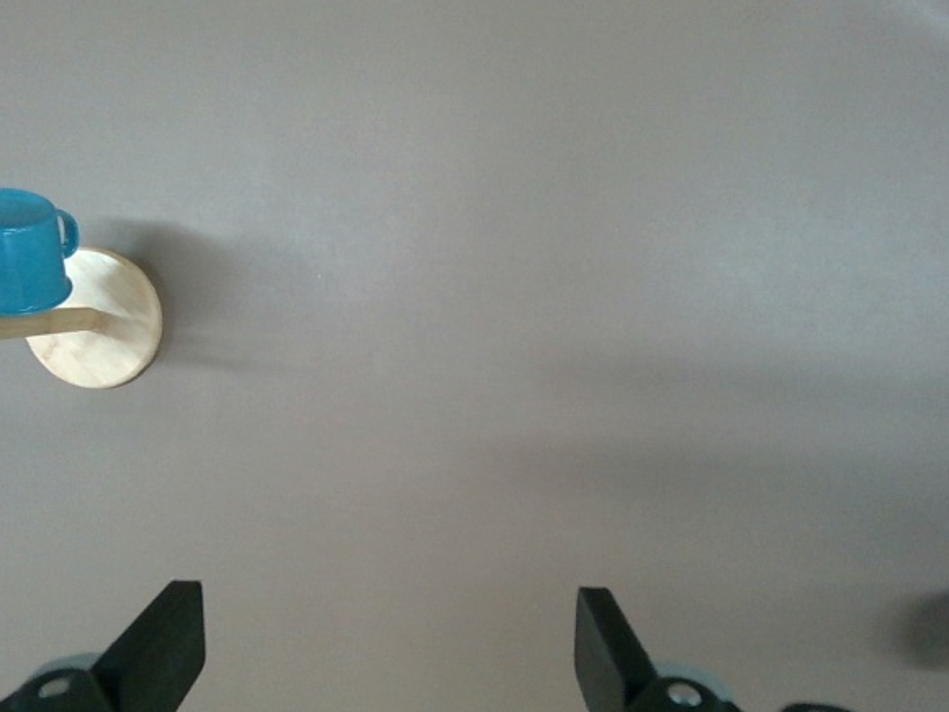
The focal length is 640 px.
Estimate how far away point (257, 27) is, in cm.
54.9
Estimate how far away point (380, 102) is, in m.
0.55
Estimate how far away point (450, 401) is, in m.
0.59
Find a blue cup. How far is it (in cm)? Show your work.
Pixel: (17, 241)
Edges: (13, 189), (13, 315)
Span in pixels = 315 - 189 = 126 px
True span ~ 9.1 cm
Distance = focal length * true span / span in pixels = 640 * 9.1 / 126 = 46.2 cm
